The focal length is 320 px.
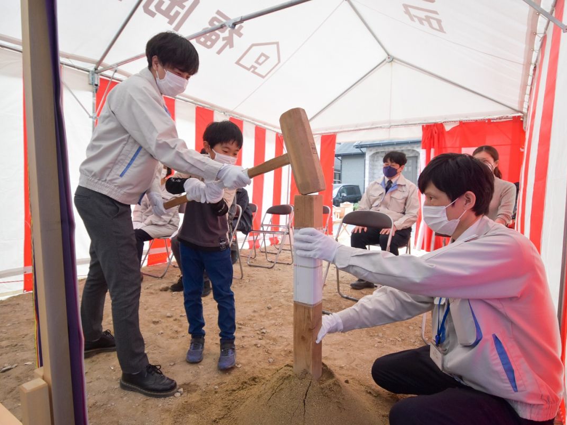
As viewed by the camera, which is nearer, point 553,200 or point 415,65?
point 553,200

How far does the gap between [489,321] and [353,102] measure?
5.30 metres

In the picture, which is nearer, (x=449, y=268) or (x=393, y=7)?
(x=449, y=268)

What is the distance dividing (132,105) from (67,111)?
2.77 meters

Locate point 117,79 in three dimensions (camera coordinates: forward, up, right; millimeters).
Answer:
(3839, 1577, -1980)

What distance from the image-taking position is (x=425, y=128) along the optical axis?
5.73 meters

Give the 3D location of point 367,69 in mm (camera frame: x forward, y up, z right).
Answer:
(5125, 2275, 1341)

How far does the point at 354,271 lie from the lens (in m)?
1.12

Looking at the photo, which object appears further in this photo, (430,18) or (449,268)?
(430,18)

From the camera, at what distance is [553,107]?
2.16 meters

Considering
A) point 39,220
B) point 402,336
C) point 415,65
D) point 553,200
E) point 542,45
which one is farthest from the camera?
point 415,65

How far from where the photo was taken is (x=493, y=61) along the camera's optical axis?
3.82m

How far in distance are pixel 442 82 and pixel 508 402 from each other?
4.89 metres

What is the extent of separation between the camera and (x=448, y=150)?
18.5 feet

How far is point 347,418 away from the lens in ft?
3.78

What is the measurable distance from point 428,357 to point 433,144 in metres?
5.05

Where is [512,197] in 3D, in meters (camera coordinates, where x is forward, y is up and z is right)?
(2.78, 0.13, 1.98)

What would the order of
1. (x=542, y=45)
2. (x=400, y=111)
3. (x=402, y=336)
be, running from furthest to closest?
(x=400, y=111), (x=542, y=45), (x=402, y=336)

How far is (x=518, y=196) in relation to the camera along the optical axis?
4084mm

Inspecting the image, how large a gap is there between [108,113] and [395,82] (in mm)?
4813

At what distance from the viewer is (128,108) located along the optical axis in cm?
138

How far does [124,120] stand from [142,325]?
173 cm

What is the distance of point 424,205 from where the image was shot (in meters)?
1.21
